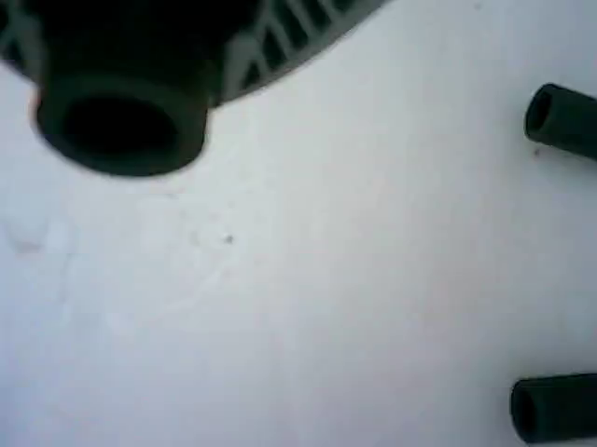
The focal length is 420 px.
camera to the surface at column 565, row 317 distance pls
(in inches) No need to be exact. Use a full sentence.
Along the camera's viewing axis, the surface at column 565, row 317 is 10 inches out.
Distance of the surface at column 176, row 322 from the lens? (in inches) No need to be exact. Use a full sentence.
The surface at column 176, row 322 appears at a camera distance of 11 inches.
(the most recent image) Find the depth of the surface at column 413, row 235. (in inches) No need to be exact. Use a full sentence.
Relative to the camera, the surface at column 413, row 235 sits at a depth of 10 inches.
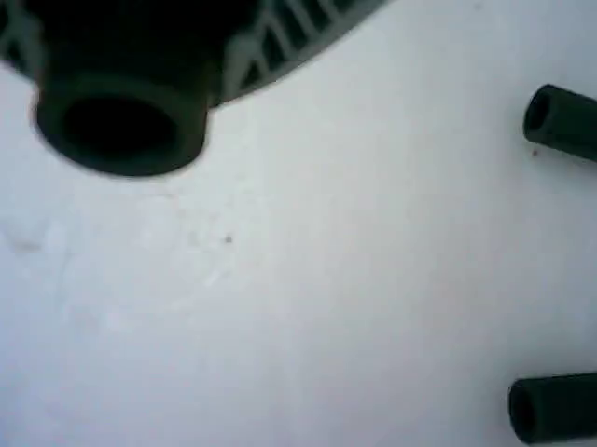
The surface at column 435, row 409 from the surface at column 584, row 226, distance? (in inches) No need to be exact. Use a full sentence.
The distance from the surface at column 435, row 409 to the surface at column 584, row 226 is 6 inches.
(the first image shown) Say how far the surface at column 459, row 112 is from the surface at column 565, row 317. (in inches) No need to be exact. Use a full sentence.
Taking depth into account, the surface at column 459, row 112 and the surface at column 565, row 317 are 6 inches apart.
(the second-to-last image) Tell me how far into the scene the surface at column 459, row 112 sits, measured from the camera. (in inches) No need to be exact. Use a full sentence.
Measured from the camera, the surface at column 459, row 112 is 10 inches away.
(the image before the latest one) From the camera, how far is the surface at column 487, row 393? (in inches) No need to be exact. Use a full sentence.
In camera coordinates, the surface at column 487, row 393 has a depth of 11 inches.
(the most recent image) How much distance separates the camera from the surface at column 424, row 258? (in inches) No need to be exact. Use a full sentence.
Measured from the camera, the surface at column 424, row 258 is 11 inches away.
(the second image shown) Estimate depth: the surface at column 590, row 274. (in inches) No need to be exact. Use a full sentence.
The camera sees the surface at column 590, row 274 at a depth of 10 inches.
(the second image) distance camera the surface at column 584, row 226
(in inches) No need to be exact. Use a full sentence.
In camera coordinates, the surface at column 584, row 226 has a depth of 10 inches.
